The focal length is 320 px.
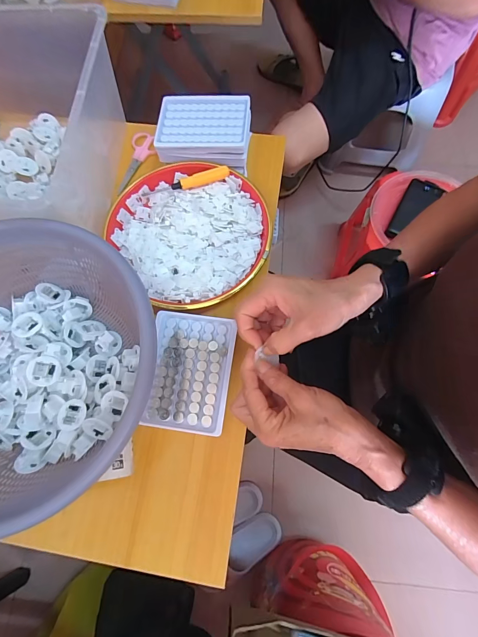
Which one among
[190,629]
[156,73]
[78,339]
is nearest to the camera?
[78,339]

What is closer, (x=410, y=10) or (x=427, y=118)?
(x=410, y=10)

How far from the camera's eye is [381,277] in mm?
300

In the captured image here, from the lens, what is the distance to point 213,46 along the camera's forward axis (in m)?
1.012

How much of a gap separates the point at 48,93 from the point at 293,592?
0.928 metres

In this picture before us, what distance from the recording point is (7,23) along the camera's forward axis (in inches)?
16.09

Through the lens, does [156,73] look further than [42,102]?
Yes

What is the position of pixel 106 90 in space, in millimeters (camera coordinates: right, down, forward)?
(-196, -338, 470)

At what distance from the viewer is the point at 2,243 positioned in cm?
34.8

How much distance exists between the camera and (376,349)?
377 millimetres

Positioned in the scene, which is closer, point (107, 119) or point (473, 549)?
point (473, 549)

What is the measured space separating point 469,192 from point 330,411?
0.266 metres

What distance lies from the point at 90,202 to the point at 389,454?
48.6 cm

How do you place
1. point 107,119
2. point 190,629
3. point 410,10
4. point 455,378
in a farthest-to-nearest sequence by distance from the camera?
point 410,10 → point 190,629 → point 107,119 → point 455,378

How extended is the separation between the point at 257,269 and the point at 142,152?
280 millimetres

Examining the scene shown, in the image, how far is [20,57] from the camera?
0.459 m

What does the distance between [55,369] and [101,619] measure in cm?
45.0

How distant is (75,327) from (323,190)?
2.931 ft

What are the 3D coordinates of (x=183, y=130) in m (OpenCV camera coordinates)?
(-0.079, -0.270, 0.455)

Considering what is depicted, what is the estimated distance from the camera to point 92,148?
1.613ft

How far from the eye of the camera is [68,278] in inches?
15.67

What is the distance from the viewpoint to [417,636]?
74.3cm

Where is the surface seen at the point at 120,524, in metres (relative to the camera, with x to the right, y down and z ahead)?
(-0.127, 0.220, 0.340)
